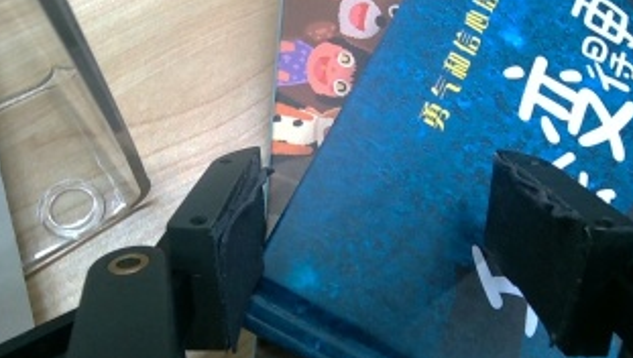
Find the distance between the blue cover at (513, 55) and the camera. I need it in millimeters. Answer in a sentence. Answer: The blue cover at (513, 55) appears at a camera distance of 126 mm.
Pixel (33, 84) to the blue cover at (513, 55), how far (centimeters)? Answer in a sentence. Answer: The distance of pixel (33, 84) from the blue cover at (513, 55) is about 14 cm.
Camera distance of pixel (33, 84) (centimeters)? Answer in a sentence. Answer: The depth of pixel (33, 84) is 13 cm.
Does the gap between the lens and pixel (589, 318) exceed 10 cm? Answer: no
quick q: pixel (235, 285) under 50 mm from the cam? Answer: no
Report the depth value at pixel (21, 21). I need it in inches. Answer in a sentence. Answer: Pixel (21, 21) appears at a camera distance of 5 in.
